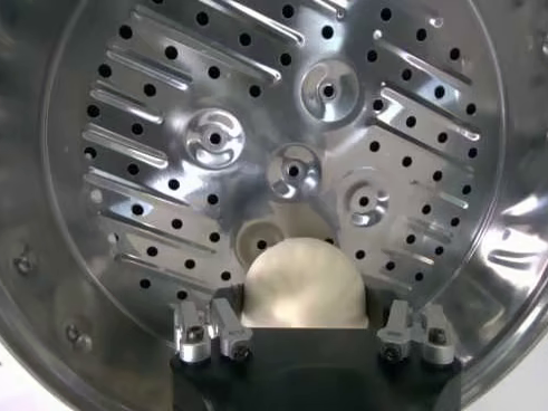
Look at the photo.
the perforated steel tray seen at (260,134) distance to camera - 0.216 m
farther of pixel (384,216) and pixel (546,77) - Pixel (384,216)
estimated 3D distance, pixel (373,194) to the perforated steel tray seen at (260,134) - 0.082 m
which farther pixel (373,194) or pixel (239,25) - Pixel (373,194)
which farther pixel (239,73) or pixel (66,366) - Pixel (239,73)
